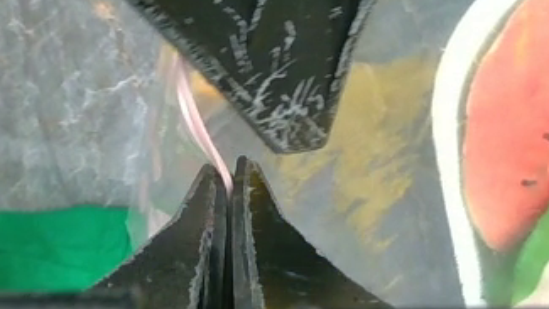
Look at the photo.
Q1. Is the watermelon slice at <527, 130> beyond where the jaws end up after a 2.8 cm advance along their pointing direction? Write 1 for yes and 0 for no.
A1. 1

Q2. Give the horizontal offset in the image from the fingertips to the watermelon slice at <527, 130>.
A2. right: 111 mm

